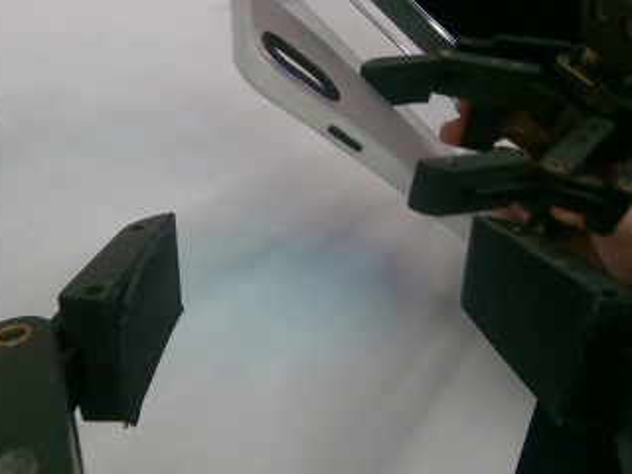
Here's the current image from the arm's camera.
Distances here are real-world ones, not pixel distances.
dist the point at [267, 64] to the point at [149, 50] - 20.9 cm
nearer item, the point at [542, 206] vs the point at [247, 64] - the point at [247, 64]
the point at [267, 64] distance from viewpoint - 13.0 cm
depth to the point at [237, 295] - 22.7 cm
the point at [149, 50] or the point at [119, 117] farther away - the point at [149, 50]
the point at [380, 352] observed depth - 25.8 cm
the point at [380, 352]–the point at [247, 64] distance - 18.6 cm
